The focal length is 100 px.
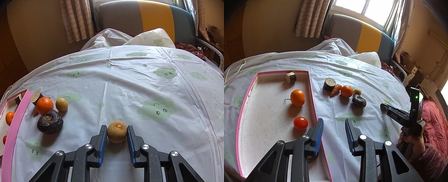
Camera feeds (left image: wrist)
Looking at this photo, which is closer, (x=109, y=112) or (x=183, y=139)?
(x=183, y=139)

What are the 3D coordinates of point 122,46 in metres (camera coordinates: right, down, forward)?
(0.041, -0.181, 0.364)

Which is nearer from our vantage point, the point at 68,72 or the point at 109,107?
the point at 109,107

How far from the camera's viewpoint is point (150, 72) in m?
0.21

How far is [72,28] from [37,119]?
950 mm

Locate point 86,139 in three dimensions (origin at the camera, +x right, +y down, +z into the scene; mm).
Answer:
(-37, 67, 120)

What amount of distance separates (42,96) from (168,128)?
26.6cm

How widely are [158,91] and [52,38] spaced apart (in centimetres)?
138.9

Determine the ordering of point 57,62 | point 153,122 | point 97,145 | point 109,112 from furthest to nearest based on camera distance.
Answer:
point 57,62, point 109,112, point 153,122, point 97,145

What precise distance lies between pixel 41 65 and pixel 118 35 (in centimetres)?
131.7

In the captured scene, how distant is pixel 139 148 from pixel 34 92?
0.34m

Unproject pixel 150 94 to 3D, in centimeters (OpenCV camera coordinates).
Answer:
(6.9, 0.6, 16.3)

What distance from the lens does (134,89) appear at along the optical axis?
0.18m

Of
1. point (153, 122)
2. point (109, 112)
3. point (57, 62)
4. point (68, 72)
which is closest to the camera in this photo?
point (153, 122)

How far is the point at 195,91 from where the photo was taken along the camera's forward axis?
150 millimetres

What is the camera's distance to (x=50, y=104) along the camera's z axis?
161 millimetres

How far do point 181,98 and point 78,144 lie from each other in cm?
18.9

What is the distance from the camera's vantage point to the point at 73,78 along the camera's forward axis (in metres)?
0.24

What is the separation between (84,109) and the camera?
0.16 metres

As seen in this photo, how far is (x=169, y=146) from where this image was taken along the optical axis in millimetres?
92

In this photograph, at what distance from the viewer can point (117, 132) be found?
10.2cm

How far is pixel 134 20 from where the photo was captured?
28.58 inches

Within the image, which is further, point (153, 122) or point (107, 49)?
point (107, 49)
